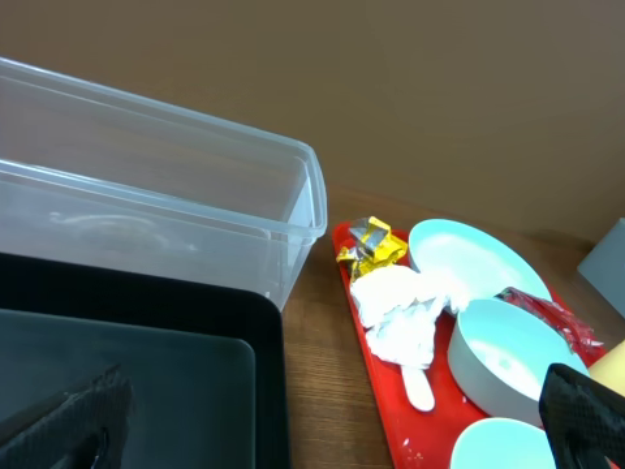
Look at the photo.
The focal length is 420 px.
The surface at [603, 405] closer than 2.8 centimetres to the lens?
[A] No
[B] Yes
[A] No
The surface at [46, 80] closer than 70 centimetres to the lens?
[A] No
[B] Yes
[B] Yes
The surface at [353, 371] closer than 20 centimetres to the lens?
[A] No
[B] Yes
[A] No
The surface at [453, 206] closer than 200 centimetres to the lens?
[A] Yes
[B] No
[A] Yes
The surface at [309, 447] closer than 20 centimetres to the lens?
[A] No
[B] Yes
[A] No
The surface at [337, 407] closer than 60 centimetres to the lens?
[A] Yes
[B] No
[A] Yes
